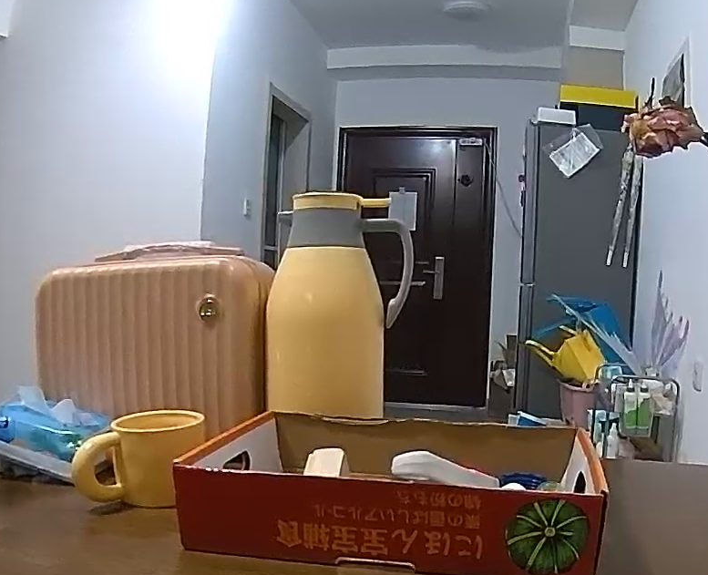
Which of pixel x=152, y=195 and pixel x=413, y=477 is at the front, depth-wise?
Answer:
pixel x=413, y=477
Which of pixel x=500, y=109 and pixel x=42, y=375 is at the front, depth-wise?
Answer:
pixel x=42, y=375
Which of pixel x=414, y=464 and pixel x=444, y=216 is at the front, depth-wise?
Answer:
pixel x=414, y=464
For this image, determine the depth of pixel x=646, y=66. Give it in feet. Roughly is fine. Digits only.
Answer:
10
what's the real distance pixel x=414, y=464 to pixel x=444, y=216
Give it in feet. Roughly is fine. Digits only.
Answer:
15
